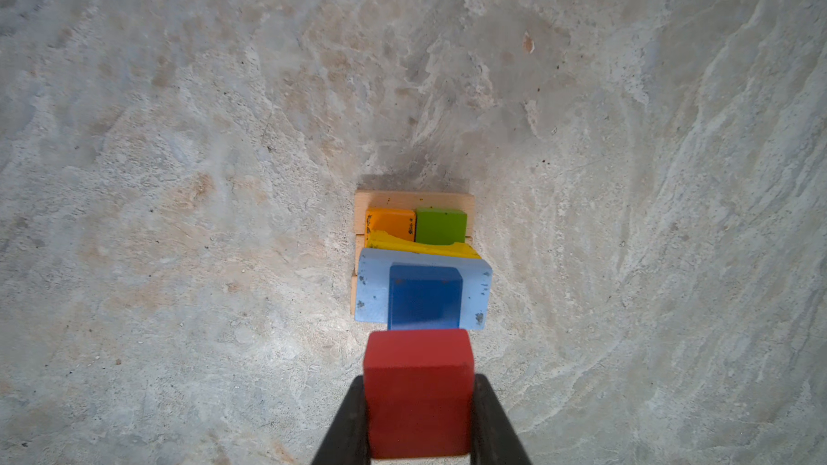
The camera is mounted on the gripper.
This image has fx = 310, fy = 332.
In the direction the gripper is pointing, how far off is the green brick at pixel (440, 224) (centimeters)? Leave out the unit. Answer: 9.6
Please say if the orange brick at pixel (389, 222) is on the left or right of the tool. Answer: left
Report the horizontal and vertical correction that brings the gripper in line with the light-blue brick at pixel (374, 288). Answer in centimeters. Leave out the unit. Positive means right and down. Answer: (-1.9, -0.1)
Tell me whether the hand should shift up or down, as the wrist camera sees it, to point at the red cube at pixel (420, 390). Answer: up
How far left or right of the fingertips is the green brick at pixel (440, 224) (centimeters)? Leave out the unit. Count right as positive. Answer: +1.3
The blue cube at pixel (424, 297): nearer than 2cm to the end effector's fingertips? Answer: no
